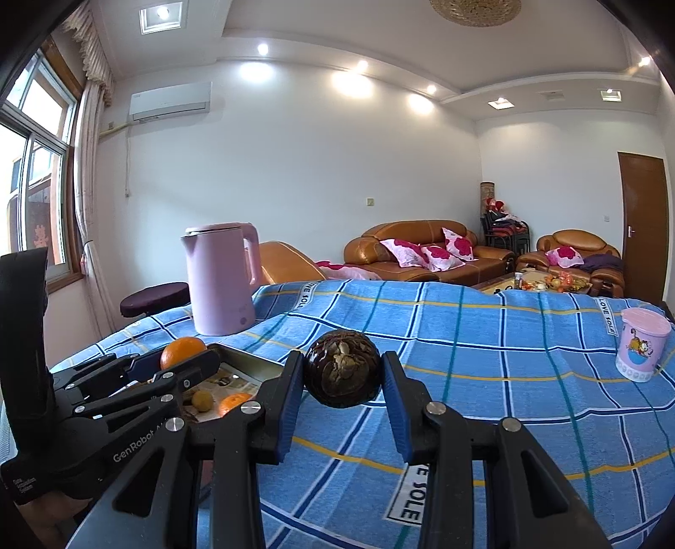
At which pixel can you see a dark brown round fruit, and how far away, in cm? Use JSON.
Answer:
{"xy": [343, 374], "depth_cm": 10.3}

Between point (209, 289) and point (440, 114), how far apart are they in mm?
4187

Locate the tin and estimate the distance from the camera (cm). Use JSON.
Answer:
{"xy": [249, 365], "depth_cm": 31.4}

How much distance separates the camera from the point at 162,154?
165.8 centimetres

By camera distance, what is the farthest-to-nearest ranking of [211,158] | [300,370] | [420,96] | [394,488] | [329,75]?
[420,96], [329,75], [211,158], [394,488], [300,370]

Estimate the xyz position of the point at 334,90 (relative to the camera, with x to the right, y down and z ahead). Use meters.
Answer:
(-0.065, -2.263, 2.290)

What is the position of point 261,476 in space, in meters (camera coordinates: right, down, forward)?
(-0.068, 0.160, 0.174)

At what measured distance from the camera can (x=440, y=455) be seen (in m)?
0.054

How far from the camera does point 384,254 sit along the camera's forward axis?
2461mm

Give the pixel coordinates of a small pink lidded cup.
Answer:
(643, 344)

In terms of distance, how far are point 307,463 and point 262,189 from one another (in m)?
2.392

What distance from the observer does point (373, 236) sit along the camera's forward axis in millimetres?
2653

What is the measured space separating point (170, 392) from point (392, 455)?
0.605 feet

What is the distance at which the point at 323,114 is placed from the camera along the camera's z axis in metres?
2.306

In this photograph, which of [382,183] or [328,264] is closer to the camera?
[328,264]

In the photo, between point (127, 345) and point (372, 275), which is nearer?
point (127, 345)

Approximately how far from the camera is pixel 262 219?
7.433 ft

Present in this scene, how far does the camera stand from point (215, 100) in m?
1.754

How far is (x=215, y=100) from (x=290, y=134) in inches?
34.04

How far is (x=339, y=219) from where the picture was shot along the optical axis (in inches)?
104.47
